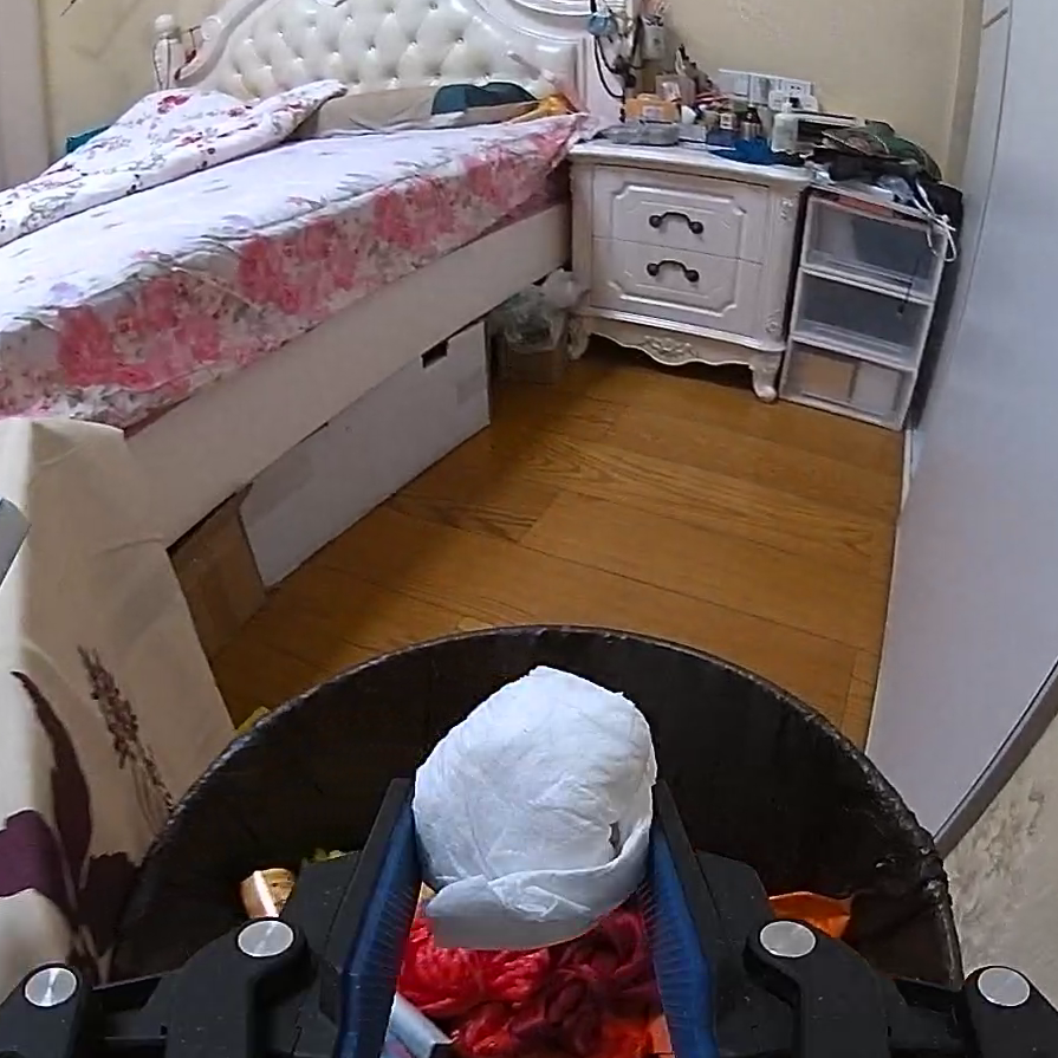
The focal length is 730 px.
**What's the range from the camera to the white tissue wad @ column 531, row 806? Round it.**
4 in.

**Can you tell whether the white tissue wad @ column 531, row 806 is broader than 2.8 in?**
No.

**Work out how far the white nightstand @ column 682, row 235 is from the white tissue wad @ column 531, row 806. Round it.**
64 in.

